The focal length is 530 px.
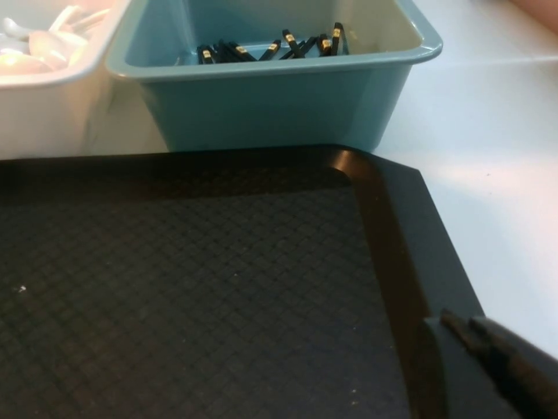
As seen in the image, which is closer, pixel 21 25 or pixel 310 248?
pixel 310 248

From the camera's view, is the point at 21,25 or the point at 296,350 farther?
the point at 21,25

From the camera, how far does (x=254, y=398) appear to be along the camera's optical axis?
257 mm

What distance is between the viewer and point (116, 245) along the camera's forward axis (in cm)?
34.7

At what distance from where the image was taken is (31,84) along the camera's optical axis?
34.6 centimetres

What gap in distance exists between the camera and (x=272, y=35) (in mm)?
602

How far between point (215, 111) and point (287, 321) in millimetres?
167

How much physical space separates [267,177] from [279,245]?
0.246 feet

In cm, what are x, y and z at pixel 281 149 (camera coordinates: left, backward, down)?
(-0.2, -41.0, -4.6)

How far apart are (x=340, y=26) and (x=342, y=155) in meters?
0.242

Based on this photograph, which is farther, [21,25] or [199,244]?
[21,25]

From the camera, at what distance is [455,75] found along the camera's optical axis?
54.1cm

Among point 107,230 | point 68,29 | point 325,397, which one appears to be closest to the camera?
point 325,397

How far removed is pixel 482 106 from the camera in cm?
49.0

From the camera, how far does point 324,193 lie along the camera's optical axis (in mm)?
383

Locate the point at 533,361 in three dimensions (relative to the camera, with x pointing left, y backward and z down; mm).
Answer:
(-45, -95, 27)

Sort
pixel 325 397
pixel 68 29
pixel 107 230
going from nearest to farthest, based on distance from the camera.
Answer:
pixel 325 397 < pixel 107 230 < pixel 68 29

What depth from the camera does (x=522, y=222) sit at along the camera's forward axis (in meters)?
0.362

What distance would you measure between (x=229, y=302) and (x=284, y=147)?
5.93 inches

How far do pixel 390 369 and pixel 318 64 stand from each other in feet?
0.639

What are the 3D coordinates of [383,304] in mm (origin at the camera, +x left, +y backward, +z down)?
(-60, -302, 54)

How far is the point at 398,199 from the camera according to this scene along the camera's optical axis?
34.5 cm

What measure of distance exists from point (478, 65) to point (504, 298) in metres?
0.328
